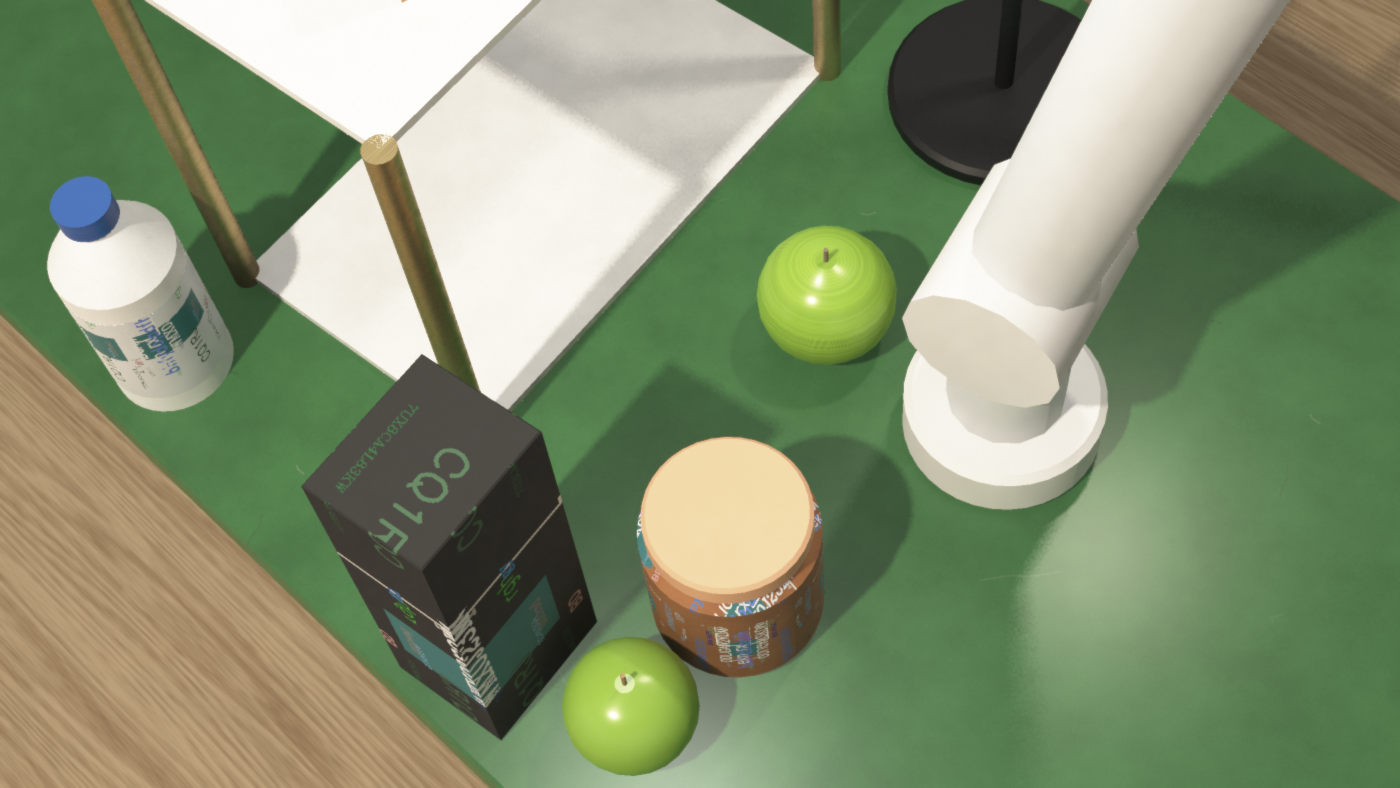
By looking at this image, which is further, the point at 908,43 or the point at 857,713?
the point at 908,43

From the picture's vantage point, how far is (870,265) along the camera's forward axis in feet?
3.329

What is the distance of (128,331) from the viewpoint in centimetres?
100.0

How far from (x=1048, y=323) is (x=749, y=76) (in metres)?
0.345

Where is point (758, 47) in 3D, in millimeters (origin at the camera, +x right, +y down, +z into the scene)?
(34, -204, 1160)

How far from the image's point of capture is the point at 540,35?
3.857 feet

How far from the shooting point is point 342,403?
1.068 metres

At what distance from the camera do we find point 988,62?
1.133 meters

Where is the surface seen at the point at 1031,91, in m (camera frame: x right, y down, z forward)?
(0.188, -0.172, 1.121)

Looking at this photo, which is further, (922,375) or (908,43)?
(908,43)

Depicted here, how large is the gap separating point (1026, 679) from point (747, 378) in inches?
8.68

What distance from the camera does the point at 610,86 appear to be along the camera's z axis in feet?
3.784

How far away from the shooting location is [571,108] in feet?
3.765

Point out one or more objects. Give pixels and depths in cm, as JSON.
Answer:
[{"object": "jar", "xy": [732, 556], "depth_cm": 89.5}]

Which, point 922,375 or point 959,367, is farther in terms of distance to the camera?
point 922,375

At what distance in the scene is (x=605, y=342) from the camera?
1.075 meters

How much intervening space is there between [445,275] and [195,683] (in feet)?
2.810

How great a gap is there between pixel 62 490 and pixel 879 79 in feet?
3.604
